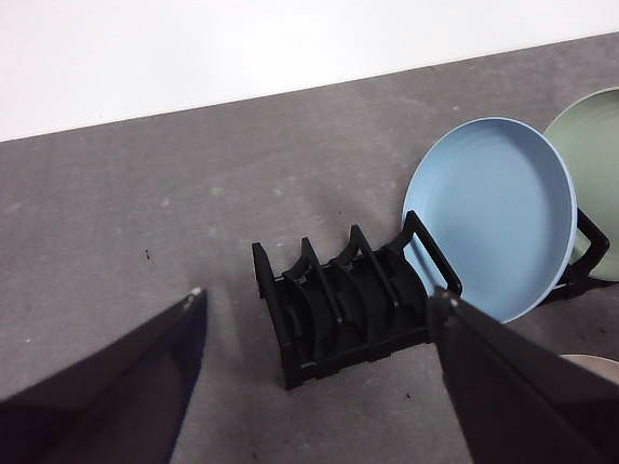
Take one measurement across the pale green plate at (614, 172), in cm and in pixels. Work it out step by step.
Actual size ~ 20.1 cm
Opposite edges: (600, 91), (600, 278)
Size in the image = 278 - 91 = 187 px
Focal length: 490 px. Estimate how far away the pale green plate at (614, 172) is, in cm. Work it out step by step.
Depth = focal length * actual size / size in the image = 490 * 20.1 / 187 = 52.7 cm
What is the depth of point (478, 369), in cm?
10.2
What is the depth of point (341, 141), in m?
0.740
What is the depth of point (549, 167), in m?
0.436
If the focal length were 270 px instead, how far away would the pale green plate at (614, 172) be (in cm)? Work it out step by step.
Depth = focal length * actual size / size in the image = 270 * 20.1 / 187 = 29.0 cm
